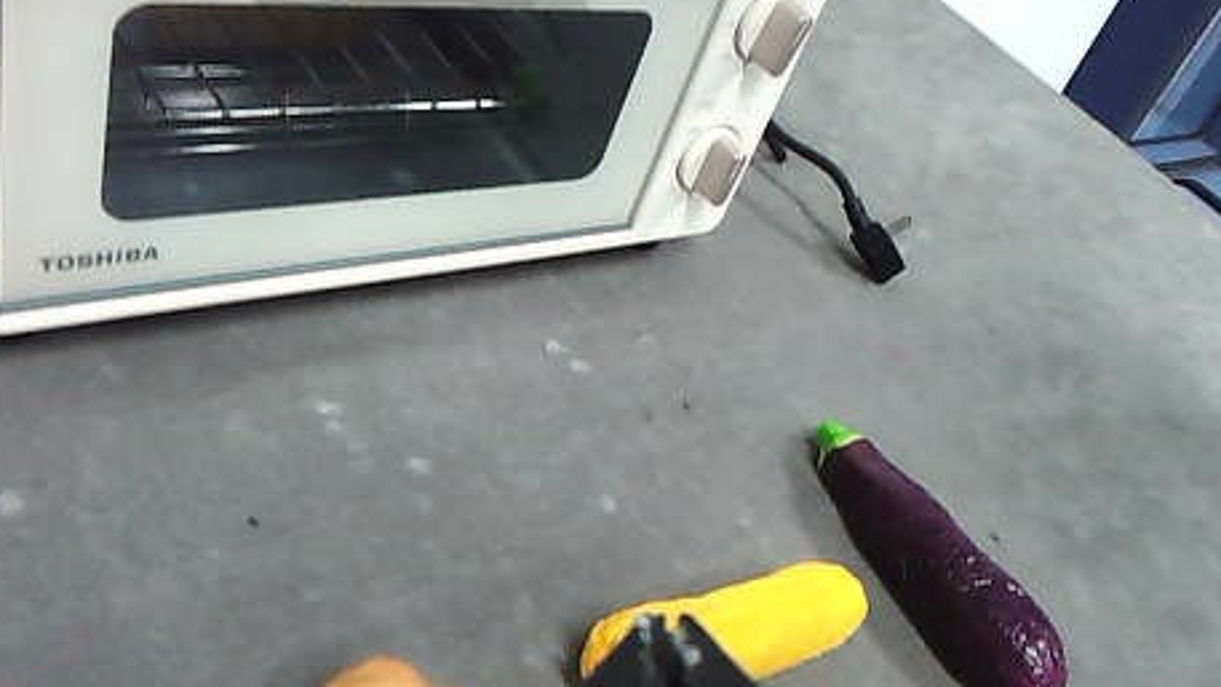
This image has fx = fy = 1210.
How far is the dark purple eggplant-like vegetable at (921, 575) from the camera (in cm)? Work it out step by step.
Physical size ~ 4.1 cm
Endpoints: (896, 598), (966, 537)
Size in the image = sqrt((966 - 896)**2 + (598 - 537)**2) = 93 px
Distance = focal length * physical size / size in the image = 1210 * 4.1 / 93 = 53.3 cm
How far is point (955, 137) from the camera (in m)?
0.94
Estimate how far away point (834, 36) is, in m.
1.00
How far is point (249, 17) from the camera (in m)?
0.41
